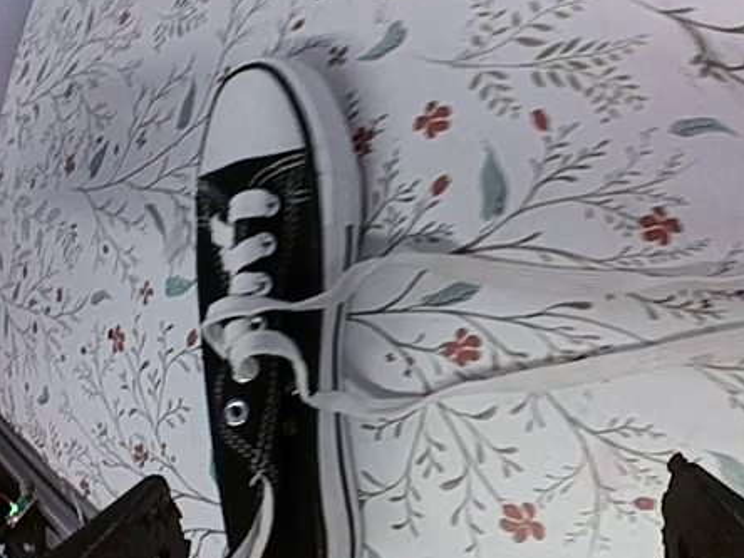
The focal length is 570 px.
### Report the horizontal and vertical correction that brings the gripper in line with the floral cloth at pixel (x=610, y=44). Answer in a sentence.
The move is 0.076m to the right and 0.060m up.

### Tell the distance of the fingers tips to the shoe at pixel (x=280, y=191). Tell me briefly.
0.158m, roughly.

### what's the forward distance to the floral cloth from the fingertips along the gripper's axis
Tell me briefly.
0.155m more.

